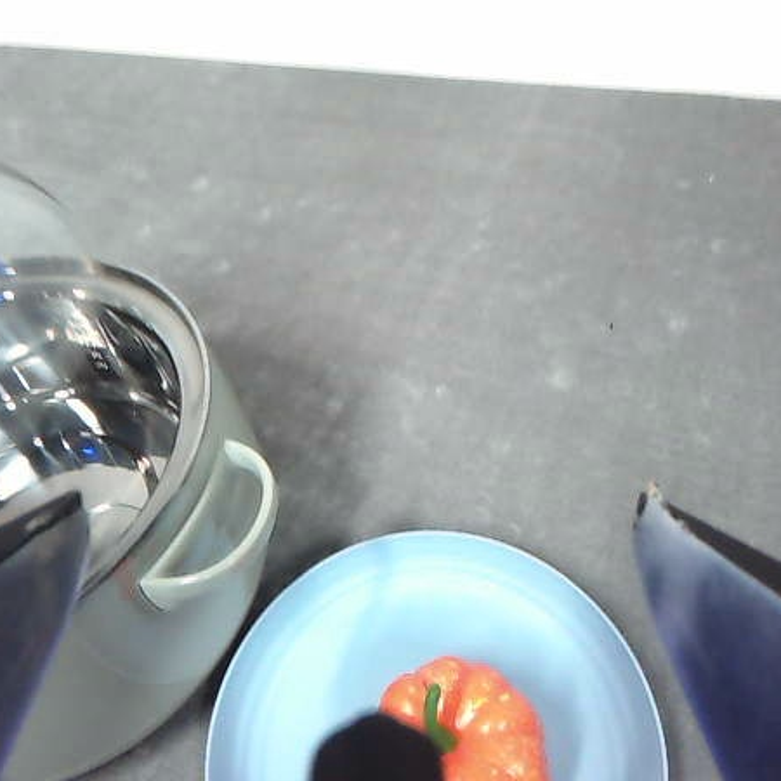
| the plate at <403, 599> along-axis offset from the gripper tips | 22 centimetres |
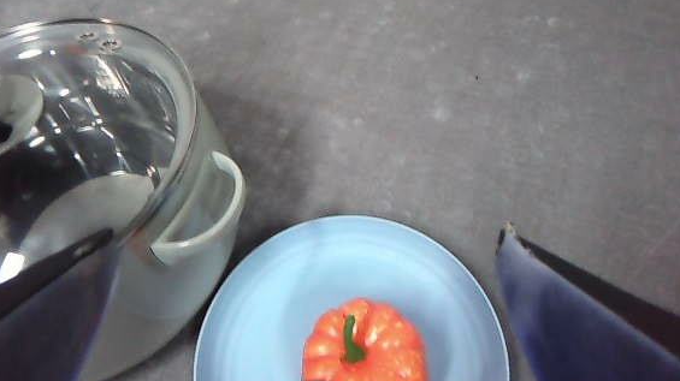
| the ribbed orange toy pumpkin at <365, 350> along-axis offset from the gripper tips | 13 centimetres |
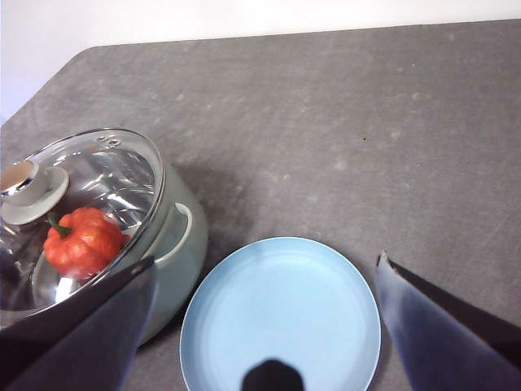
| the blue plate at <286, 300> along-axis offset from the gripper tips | 21 centimetres |
